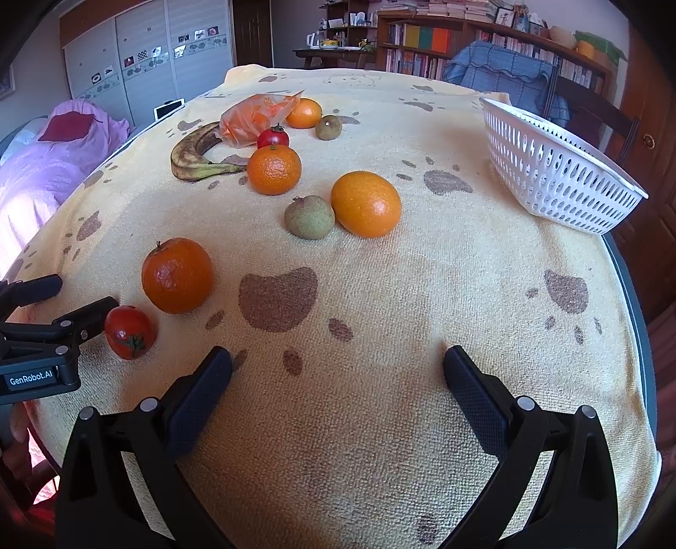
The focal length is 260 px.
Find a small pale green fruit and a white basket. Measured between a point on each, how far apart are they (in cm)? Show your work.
Small pale green fruit: pixel (308, 218), depth ≈ 14.0 cm
White basket: pixel (531, 151), depth ≈ 12.1 cm
Difference in the image plane ≈ 15.4 cm
Depth difference = 14.0 − 12.1 = 1.9 cm
Distance = √(difference in the image plane² + depth difference²) = √(15.4² + 1.9²) = 15.5 cm
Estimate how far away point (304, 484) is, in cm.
7.5
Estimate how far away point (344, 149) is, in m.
0.229
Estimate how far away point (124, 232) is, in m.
0.162
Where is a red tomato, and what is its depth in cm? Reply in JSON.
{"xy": [127, 327], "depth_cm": 9.4}
